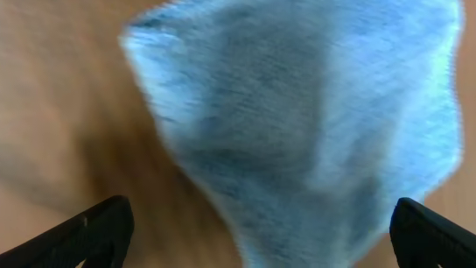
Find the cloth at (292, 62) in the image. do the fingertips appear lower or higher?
lower
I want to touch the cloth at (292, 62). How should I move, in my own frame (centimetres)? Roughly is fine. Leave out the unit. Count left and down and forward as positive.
-1, -4, 4
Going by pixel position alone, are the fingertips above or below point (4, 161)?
below
